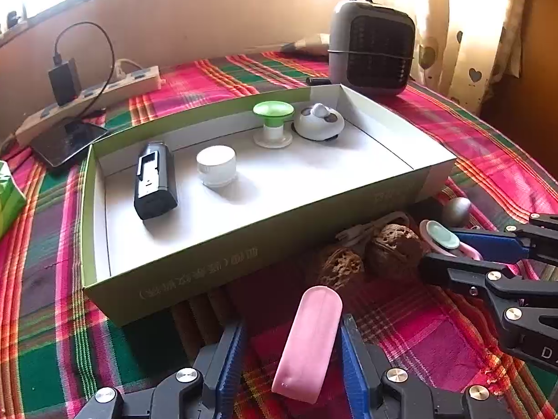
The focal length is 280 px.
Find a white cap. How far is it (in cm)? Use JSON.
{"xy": [216, 162], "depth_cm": 17.4}
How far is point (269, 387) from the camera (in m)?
0.110
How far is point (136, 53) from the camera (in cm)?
38.0
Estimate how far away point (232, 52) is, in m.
0.477
